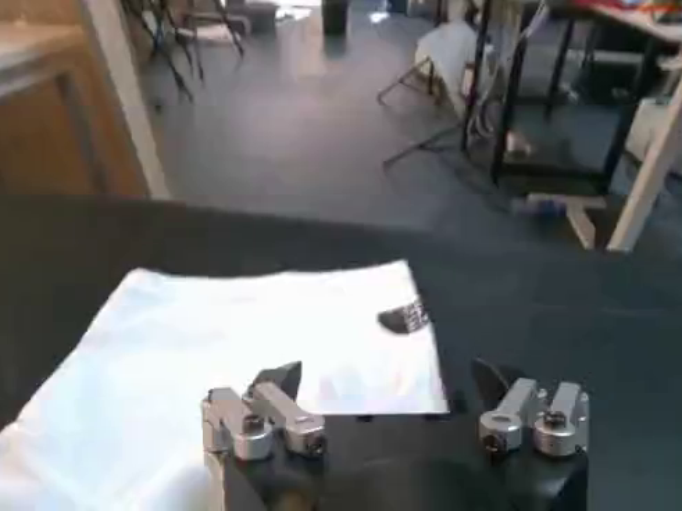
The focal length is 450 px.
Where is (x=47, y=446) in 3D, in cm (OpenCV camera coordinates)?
(-12.6, 8.2, 19.9)

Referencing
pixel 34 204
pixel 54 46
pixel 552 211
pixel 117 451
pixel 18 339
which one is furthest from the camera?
pixel 552 211

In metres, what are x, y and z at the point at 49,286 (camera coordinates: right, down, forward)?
(-0.184, 0.020, 0.294)

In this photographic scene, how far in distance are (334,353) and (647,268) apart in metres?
0.232

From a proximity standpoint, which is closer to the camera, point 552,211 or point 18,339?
point 18,339

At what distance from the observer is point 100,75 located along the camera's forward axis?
33.35 inches

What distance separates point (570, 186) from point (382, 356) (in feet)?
7.229

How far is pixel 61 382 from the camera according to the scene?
229mm

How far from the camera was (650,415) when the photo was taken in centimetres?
21.1

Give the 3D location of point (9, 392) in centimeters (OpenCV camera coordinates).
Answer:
(-16.4, 6.8, 23.0)

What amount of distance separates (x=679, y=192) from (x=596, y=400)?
7.840ft

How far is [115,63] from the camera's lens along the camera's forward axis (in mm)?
892

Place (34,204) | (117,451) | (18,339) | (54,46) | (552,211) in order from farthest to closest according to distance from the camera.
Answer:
1. (552,211)
2. (54,46)
3. (34,204)
4. (18,339)
5. (117,451)

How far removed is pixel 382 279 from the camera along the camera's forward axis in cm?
28.9

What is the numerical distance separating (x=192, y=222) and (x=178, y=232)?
0.015 metres

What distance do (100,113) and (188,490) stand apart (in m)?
0.971

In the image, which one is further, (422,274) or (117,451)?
(422,274)

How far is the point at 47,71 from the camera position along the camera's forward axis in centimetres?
87.4

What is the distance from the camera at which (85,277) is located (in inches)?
11.87

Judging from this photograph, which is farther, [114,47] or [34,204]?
[114,47]

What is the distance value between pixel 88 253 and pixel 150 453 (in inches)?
6.97

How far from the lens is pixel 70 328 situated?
265 mm

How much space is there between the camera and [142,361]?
0.792 feet
